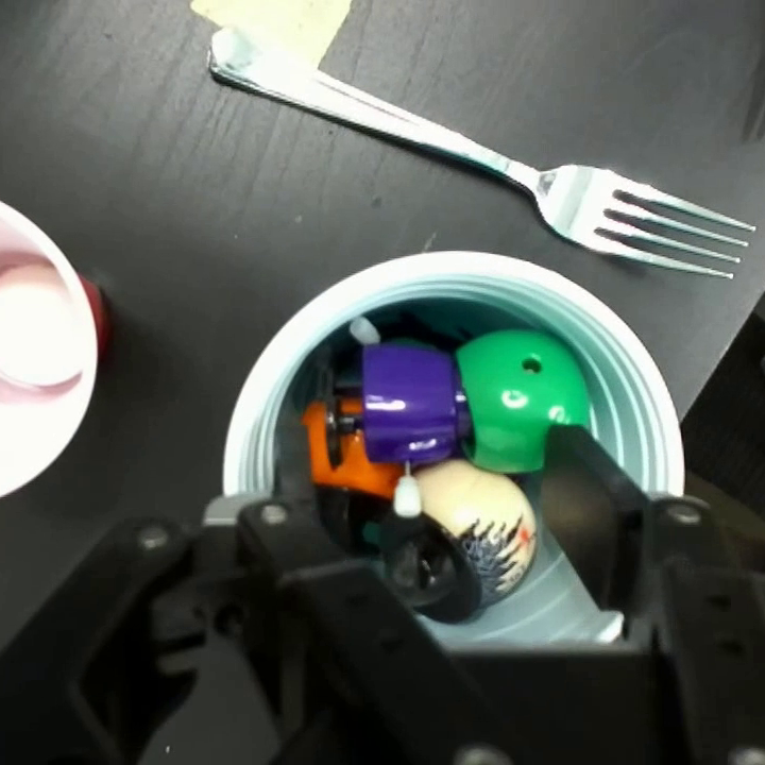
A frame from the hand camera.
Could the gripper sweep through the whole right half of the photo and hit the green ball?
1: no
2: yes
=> 2
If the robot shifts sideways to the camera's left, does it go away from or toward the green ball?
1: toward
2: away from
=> 2
